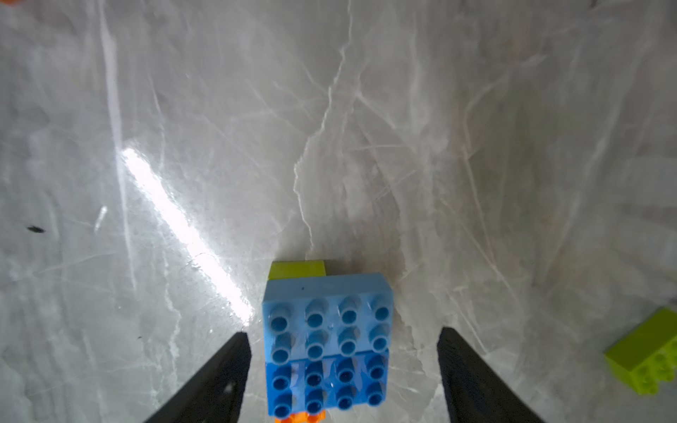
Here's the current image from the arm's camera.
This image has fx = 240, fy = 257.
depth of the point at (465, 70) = 13.5 cm.
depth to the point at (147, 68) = 11.4 cm.
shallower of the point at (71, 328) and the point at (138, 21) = The point at (138, 21).
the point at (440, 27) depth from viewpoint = 12.8 cm.
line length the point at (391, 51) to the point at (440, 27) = 2.9 cm.
